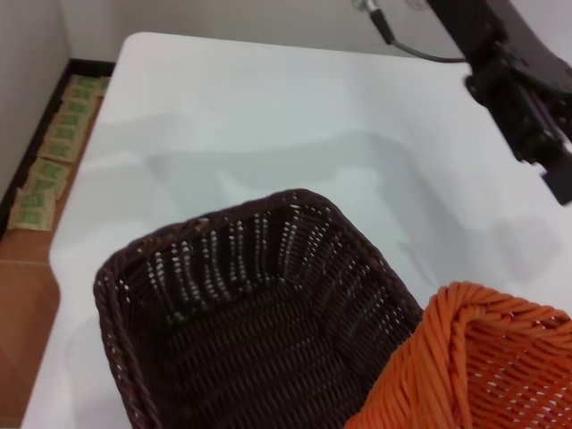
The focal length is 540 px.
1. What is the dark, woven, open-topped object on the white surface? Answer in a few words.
A dark brown basket
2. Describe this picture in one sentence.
A dark brown woven basket and a bright orange one sit on a white table, with a black mechanical part reaching in from the upper right.
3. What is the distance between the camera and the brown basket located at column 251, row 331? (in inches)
about 18.3 inches
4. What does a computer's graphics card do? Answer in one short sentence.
It produces the images shown on the computer's screen.
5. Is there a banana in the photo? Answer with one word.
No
